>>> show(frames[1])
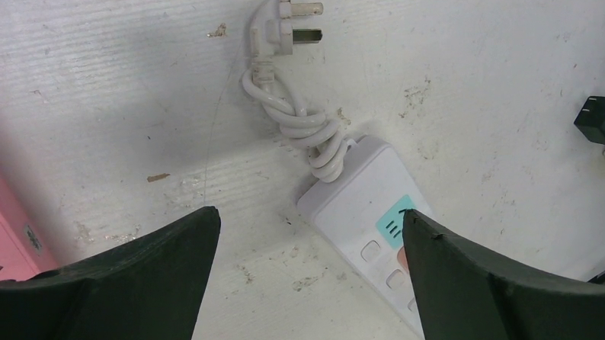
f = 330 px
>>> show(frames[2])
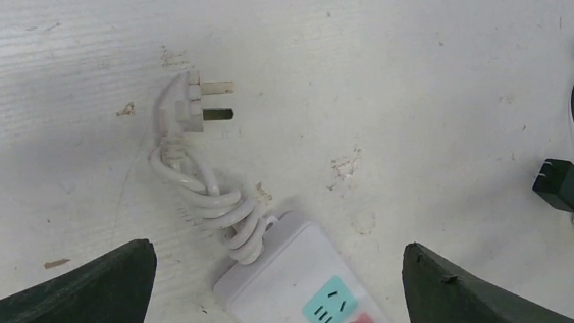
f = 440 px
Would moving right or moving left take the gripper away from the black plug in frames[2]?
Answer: Left
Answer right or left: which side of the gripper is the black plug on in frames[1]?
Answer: Right
